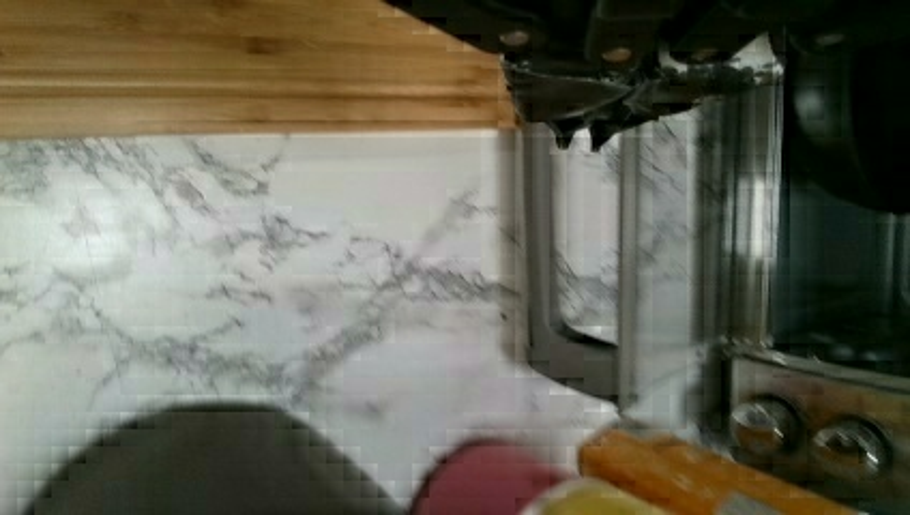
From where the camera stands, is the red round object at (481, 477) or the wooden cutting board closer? the wooden cutting board
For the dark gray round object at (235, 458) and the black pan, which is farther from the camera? the black pan
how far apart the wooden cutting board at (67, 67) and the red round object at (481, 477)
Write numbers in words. eleven inches
